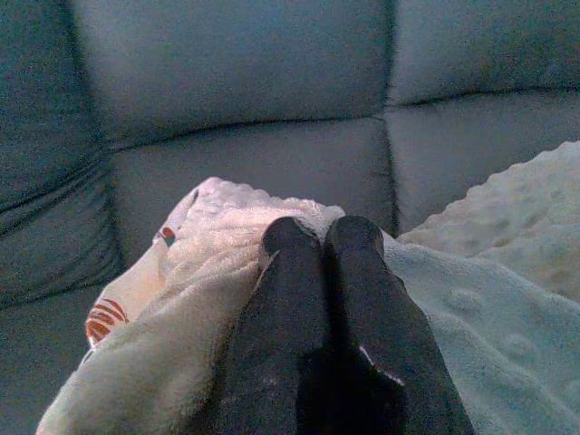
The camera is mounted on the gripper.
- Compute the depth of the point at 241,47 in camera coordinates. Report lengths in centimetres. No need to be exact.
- 58cm
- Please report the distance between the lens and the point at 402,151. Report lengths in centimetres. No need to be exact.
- 71cm
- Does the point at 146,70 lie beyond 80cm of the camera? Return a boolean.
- false
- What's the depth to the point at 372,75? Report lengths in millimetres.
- 659mm
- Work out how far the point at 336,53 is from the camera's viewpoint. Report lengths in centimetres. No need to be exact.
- 62cm
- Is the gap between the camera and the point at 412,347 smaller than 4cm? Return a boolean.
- false
